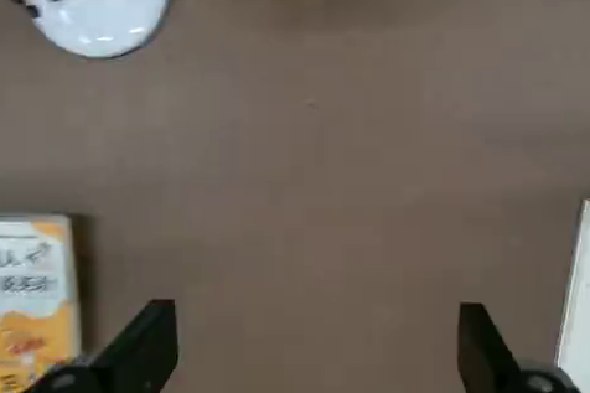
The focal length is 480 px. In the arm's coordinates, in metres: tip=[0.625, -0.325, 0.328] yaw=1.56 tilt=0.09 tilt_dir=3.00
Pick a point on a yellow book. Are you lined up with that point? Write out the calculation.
Yellow book: pixel (11, 277)
Where the gripper would land: (339, 190)
Gap right in the picture ≈ -0.319 m
Gap up in the picture ≈ -0.082 m
Picture right, in the arm's axes = (cos(yaw), sin(yaw)) = (cos(1.56), sin(1.56)) = (0.011, 1.000)
Picture up, in the arm's axes = (-sin(yaw), cos(yaw)) = (-1.000, 0.011)
Move = gap right × picture right + gap up × picture up = -0.319 × (0.011, 1.000) + (-0.082) × (-1.000, 0.011) = (0.078, -0.320) m
New position = tip + move = (0.625, -0.325) + (0.078, -0.320) = (0.703, -0.645) m
Distance to move = √(0.078² + (-0.320)²) = 0.329 m
Lined up (within 0.02 m)? 0.329 ≥ 0.02, so no
